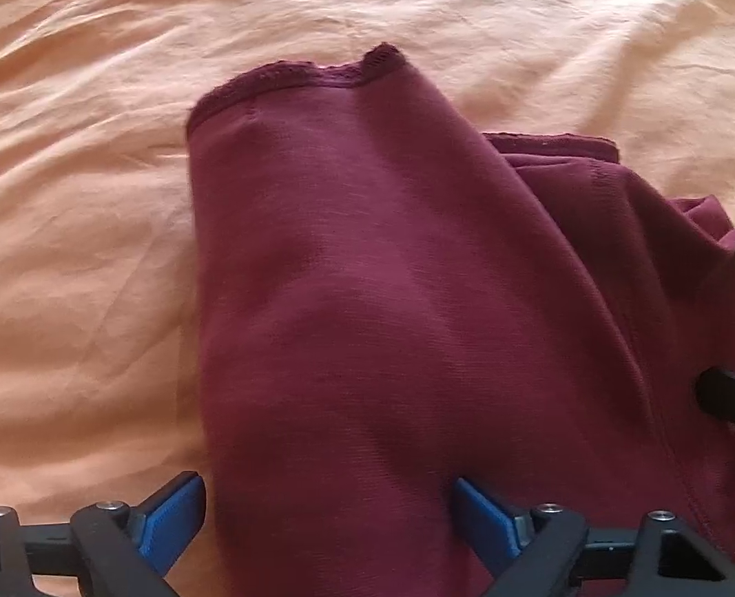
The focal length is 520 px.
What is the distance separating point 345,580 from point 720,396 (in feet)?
0.552

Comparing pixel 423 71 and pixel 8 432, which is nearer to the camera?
pixel 8 432

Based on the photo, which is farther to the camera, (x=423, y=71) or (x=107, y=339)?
(x=423, y=71)

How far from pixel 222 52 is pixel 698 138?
292 mm

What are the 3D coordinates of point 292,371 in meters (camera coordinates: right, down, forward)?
(-0.020, 0.020, 0.140)

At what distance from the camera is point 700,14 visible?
13.34 inches

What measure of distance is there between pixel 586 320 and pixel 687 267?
0.212 feet

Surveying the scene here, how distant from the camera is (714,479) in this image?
17.0 cm

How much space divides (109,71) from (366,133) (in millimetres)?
151

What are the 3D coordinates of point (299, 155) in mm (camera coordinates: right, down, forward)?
(-20, -44, 156)

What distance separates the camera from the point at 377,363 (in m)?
0.142

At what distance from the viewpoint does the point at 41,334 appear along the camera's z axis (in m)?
0.172

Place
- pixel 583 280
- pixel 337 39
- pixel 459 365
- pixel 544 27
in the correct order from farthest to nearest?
pixel 544 27, pixel 337 39, pixel 583 280, pixel 459 365

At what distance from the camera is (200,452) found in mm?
169

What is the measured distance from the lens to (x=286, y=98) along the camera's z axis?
0.161 metres

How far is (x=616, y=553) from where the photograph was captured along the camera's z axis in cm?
8.7

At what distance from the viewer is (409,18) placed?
26.6 cm

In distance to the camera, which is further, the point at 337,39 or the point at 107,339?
the point at 337,39

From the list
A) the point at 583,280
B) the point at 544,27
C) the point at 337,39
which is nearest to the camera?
the point at 583,280

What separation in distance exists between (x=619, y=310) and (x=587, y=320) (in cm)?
2.4

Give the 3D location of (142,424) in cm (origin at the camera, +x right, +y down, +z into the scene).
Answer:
(-8.0, 4.4, 16.9)

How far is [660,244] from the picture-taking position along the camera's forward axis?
18.8 centimetres

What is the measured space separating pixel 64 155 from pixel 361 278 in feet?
0.510
